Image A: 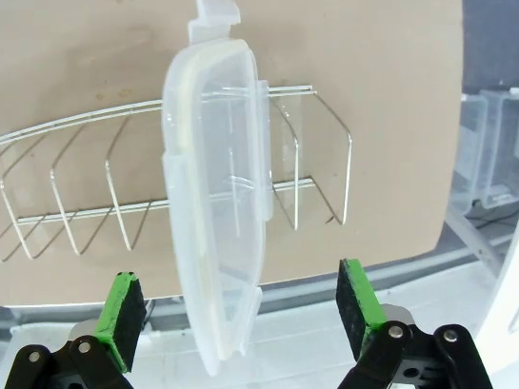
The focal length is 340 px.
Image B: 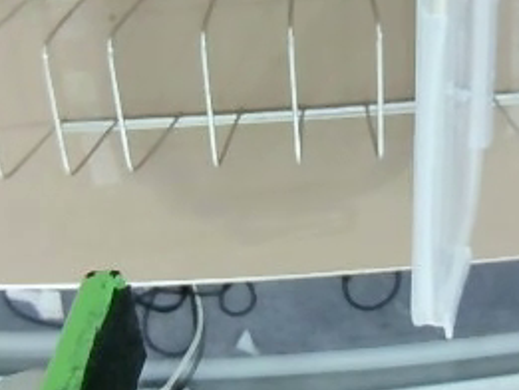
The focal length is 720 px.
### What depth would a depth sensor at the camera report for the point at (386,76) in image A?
11.2 in

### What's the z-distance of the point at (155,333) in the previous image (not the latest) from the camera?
58.7 in

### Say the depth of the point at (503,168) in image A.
55.0 in

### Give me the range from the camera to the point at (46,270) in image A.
12.9 in

